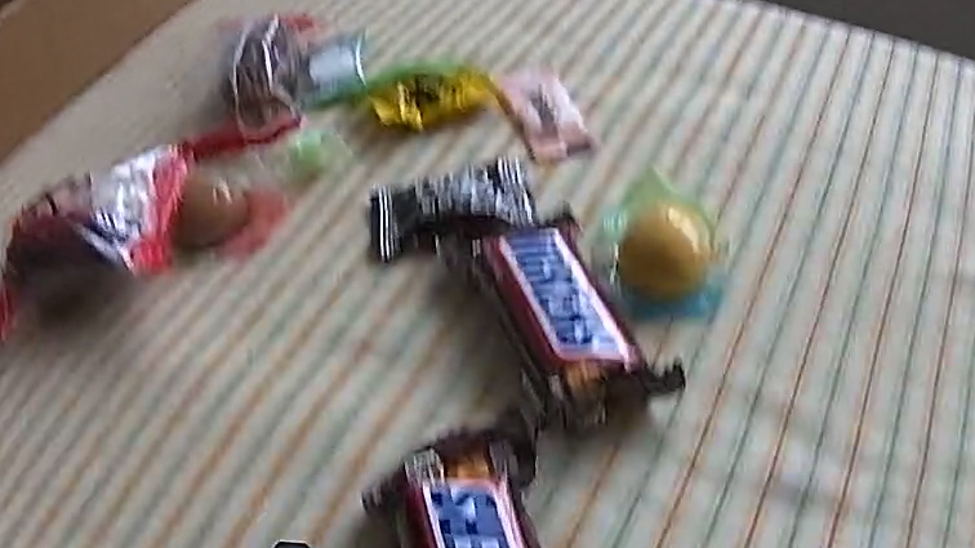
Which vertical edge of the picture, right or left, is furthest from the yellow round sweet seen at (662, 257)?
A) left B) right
A) left
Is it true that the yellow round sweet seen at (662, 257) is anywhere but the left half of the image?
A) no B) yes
B) yes
